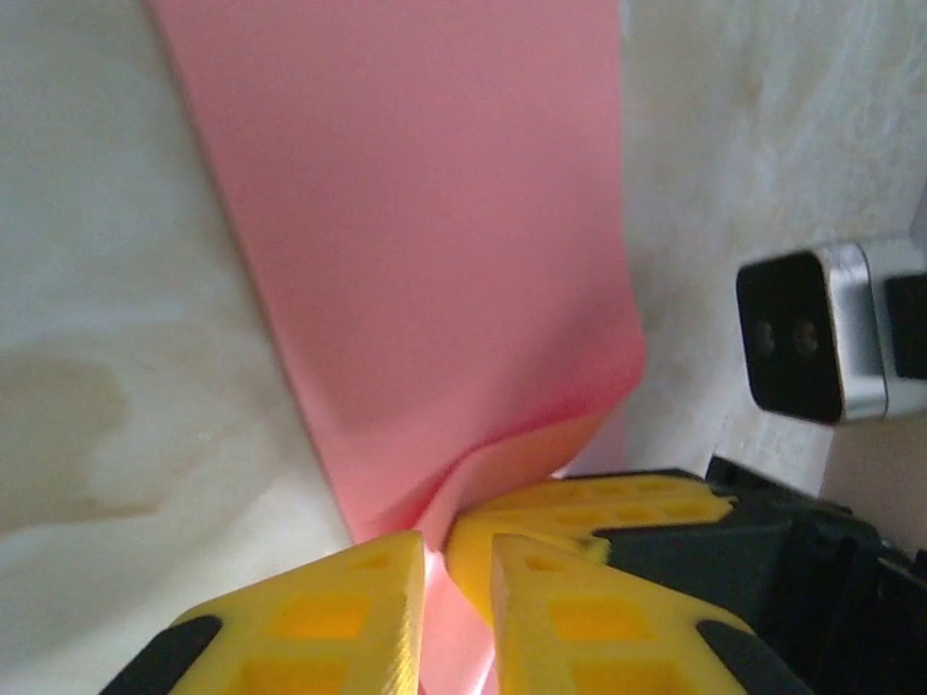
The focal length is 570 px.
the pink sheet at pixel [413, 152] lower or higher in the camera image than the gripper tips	higher
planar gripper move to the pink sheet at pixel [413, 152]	left by 0.8 cm, up by 6.0 cm
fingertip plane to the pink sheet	3.4 cm
